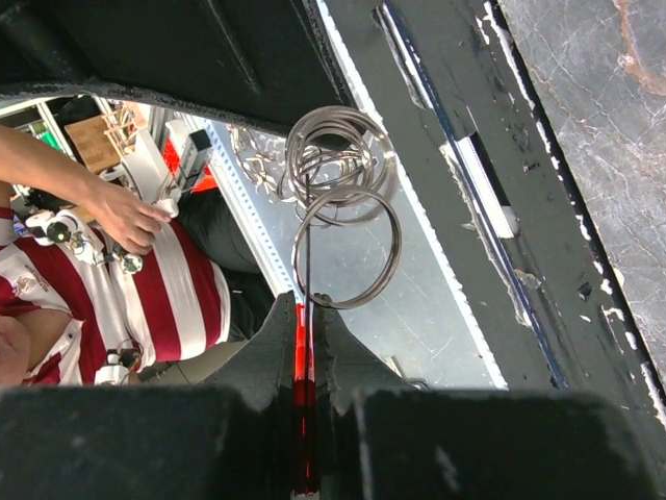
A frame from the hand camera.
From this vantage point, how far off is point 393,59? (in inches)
12 in
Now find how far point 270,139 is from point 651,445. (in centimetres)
42 cm
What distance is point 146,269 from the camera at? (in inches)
32 in
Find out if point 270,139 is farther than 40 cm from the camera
yep
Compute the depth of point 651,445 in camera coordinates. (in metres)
0.28 m
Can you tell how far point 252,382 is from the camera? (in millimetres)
78 mm
